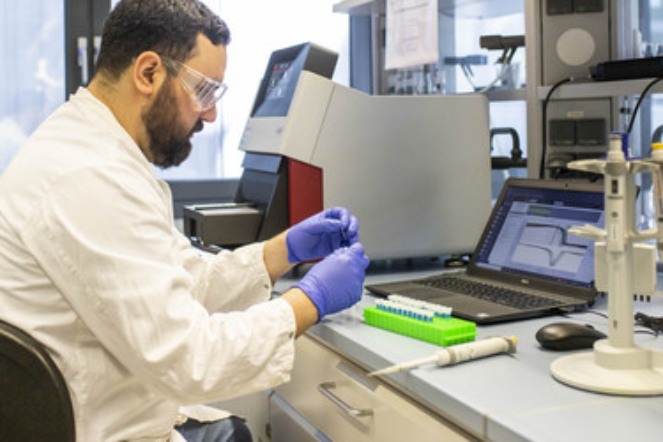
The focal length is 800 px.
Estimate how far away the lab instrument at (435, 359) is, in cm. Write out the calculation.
Edge pixels: (368, 373), (517, 343)
Real size ≈ 20.9 cm
Apparent size = √((517 - 368)² + (373 - 343)²) = 152 px
Distance = focal length × real size / apparent size = 800 × 20.9 / 152 = 110.0 cm
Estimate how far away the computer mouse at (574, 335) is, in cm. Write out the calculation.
Edge pixels: (535, 336), (605, 336)
Real size ≈ 10.0 cm
Apparent size = 605 - 535 = 70 px
Distance = focal length × real size / apparent size = 800 × 10.0 / 70 = 114.3 cm
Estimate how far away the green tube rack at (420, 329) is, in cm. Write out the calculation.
Edge pixels: (364, 320), (476, 335)
Real size ≈ 17.0 cm
Apparent size = √((476 - 364)² + (335 - 320)²) = 113 px
Distance = focal length × real size / apparent size = 800 × 17.0 / 113 = 120.4 cm
